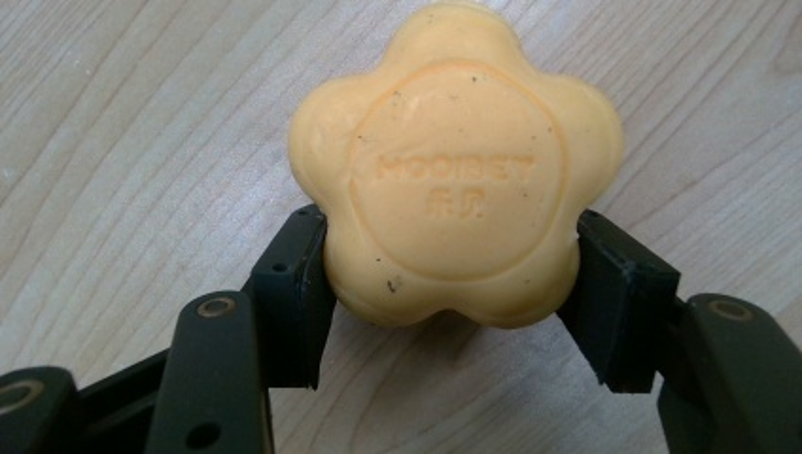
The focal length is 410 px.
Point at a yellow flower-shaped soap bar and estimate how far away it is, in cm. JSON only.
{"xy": [454, 146], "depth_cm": 6.0}
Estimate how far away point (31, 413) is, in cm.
4.9
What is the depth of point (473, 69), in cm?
6.1
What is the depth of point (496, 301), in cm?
6.6
